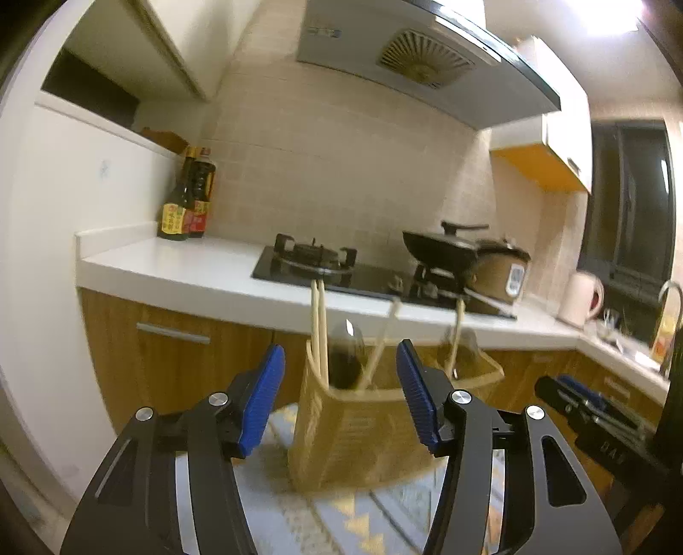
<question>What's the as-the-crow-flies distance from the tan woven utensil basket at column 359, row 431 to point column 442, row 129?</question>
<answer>~119.9cm</answer>
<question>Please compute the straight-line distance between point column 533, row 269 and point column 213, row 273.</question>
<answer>158.3cm or so.</answer>
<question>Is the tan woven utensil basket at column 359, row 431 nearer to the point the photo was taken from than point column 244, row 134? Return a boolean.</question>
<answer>true</answer>
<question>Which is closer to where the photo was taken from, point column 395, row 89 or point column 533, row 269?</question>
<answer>The nearer one is point column 395, row 89.</answer>
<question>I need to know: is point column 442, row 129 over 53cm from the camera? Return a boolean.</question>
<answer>true</answer>
